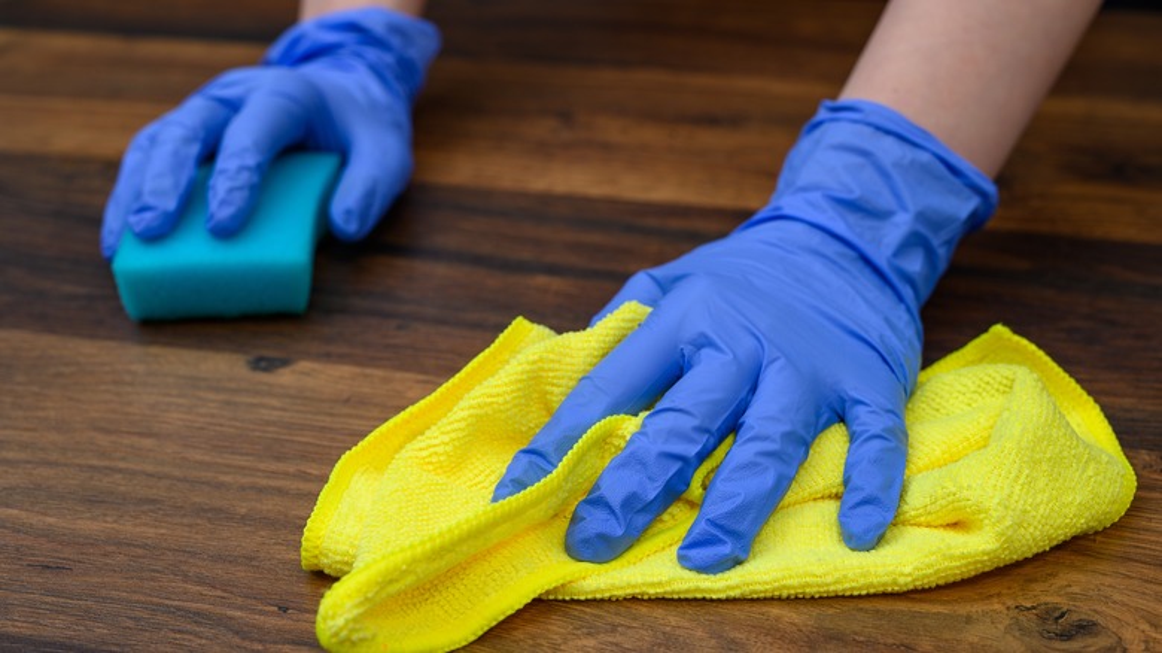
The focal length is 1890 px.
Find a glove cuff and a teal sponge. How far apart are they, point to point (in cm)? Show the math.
Glove cuff: pixel (881, 193), depth ≈ 75.0 cm
Teal sponge: pixel (239, 257), depth ≈ 76.4 cm
Offset in the image plane ≈ 25.8 cm
Depth offset = 76.4 - 75.0 = 1.4 cm
Distance = √(offset in the image plane² + depth offset²) = √(25.8² + 1.4²) = 25.8 cm
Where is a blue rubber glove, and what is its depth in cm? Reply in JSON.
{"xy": [775, 346], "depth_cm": 68.1}
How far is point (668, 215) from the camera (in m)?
0.85
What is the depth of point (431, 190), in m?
0.87
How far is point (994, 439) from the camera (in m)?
0.65
